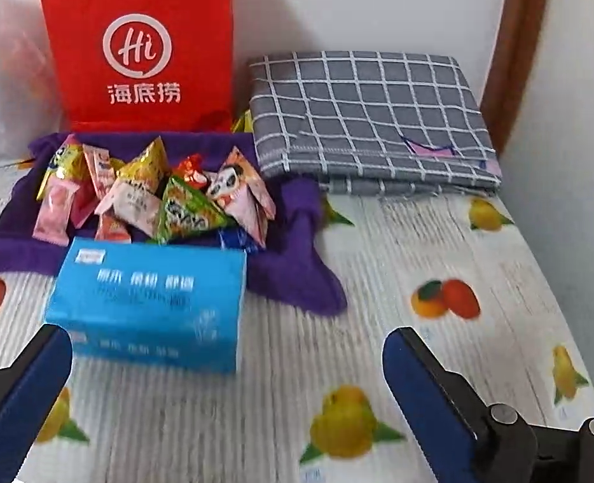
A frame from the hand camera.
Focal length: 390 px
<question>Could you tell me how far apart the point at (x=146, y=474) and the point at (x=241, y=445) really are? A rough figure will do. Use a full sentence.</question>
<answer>The point at (x=146, y=474) and the point at (x=241, y=445) sit about 7 centimeters from each other.</answer>
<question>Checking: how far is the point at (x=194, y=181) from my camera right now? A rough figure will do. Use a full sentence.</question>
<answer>Looking through the camera, the point at (x=194, y=181) is about 39 centimeters away.</answer>
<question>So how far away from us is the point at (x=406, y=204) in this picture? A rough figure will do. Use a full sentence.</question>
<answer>The point at (x=406, y=204) lies at roughly 47 centimeters from the camera.</answer>
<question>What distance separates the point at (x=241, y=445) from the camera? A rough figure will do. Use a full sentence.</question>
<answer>Seen from the camera, the point at (x=241, y=445) lies at a depth of 26 centimeters.</answer>
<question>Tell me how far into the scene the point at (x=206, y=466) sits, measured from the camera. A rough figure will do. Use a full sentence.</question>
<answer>The point at (x=206, y=466) has a depth from the camera of 24 centimeters.</answer>
